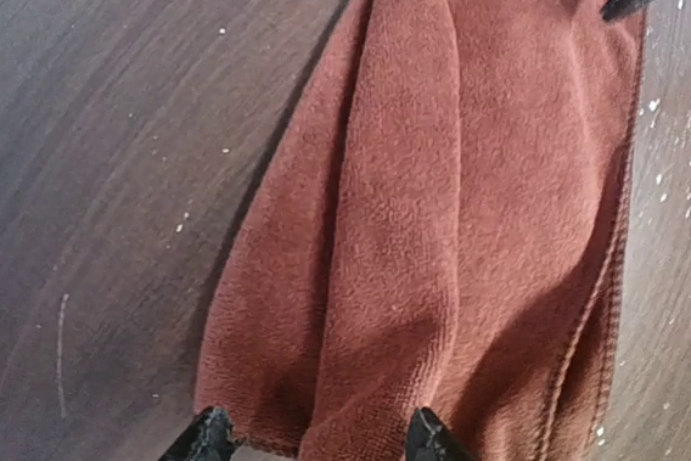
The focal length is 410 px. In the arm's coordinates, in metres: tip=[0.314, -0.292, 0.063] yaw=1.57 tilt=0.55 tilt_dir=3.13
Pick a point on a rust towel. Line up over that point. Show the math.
Rust towel: pixel (427, 254)
Spot straight below the gripper: (315, 388)
Error right in the image ≈ 0.035 m
Error up in the image ≈ 0.045 m
Image right, in the arm's axes = (cos(yaw), sin(yaw)) = (cos(1.57), sin(1.57)) = (0.001, 1.000)
Image up, in the arm's axes = (-sin(yaw), cos(yaw)) = (-1.000, 0.001)
Move = error right × image right + error up × image up = 0.035 × (0.001, 1.000) + 0.045 × (-1.000, 0.001) = (-0.045, 0.035) m
Goal = tip + move = (0.314, -0.292) + (-0.045, 0.035) = (0.269, -0.257) m
Length of the move = √((-0.045)² + 0.035²) = 0.057 m
Already lined up (within 0.02 m)? 0.057 ≥ 0.02, so no
